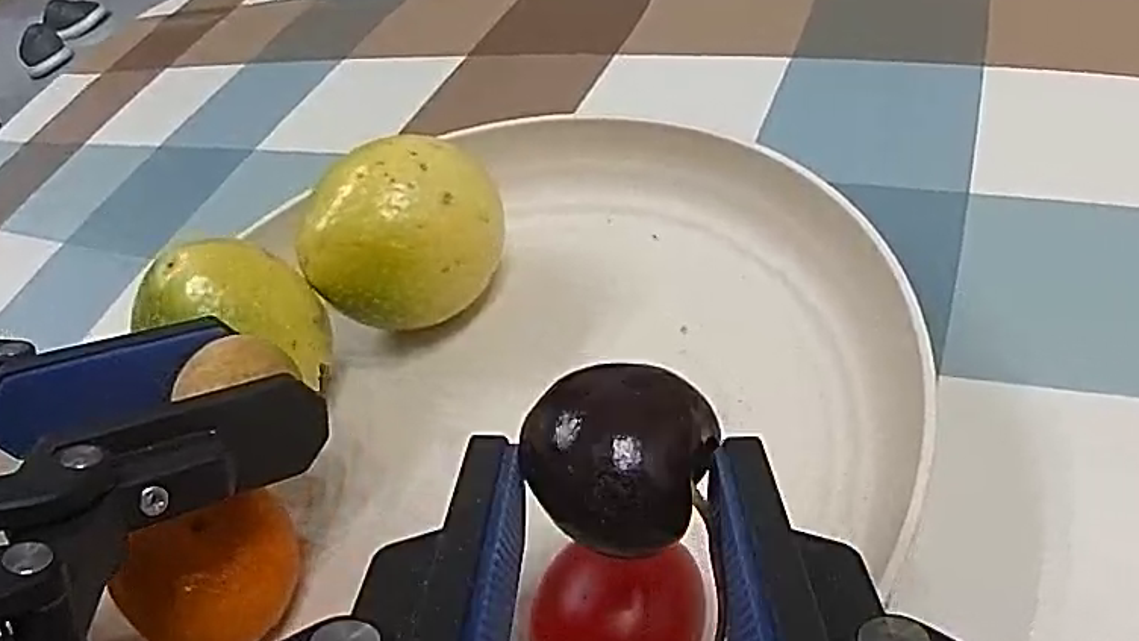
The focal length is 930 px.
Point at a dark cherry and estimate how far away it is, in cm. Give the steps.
Position in the image: (614, 447)
Edge pixels: (579, 541), (646, 365)
Size in the image = √((646 − 579)² + (541 − 365)²) = 188 px
Actual size ≈ 2.5 cm
Distance from the camera = focal length × actual size / size in the image = 930 × 2.5 / 188 = 12.4 cm
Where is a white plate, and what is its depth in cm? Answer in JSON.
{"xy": [699, 255], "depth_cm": 23.1}
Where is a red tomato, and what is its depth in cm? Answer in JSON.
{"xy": [614, 632], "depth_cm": 13.8}
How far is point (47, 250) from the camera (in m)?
0.330
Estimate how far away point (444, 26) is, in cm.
38.8
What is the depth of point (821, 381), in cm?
19.3
